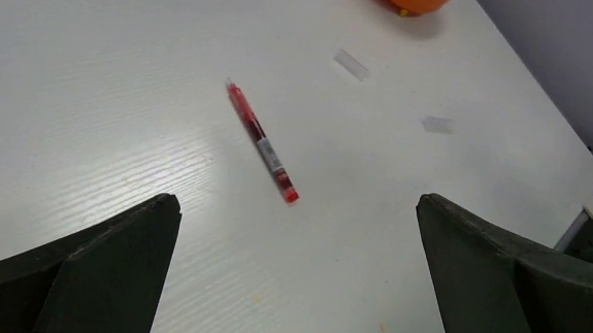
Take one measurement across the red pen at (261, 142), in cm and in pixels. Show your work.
Actual size ≈ 12.4 cm
Edge pixels: (227, 79), (294, 201)
Size in pixels = √((294 - 227)² + (201 - 79)²) = 139 px
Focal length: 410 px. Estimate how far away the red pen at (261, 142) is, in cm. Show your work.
Depth = focal length × actual size / size in pixels = 410 × 12.4 / 139 = 36.6 cm
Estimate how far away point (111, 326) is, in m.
0.099
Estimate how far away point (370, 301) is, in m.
0.324
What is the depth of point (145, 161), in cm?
29.0
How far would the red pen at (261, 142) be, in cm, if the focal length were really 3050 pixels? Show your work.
Depth = focal length × actual size / size in pixels = 3050 × 12.4 / 139 = 272.1 cm
